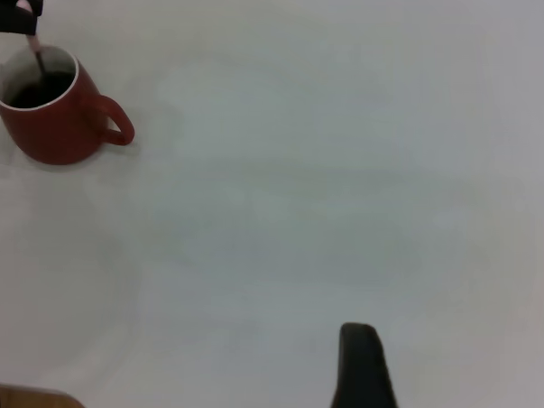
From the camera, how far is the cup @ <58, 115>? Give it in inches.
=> 19.9 inches
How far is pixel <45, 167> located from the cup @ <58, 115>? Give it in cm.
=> 8.1 centimeters
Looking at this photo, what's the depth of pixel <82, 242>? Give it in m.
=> 0.522 meters
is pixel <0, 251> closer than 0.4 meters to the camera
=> no
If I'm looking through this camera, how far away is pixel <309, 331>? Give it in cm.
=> 48.2 centimeters
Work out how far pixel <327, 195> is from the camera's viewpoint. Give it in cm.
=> 55.3 centimeters
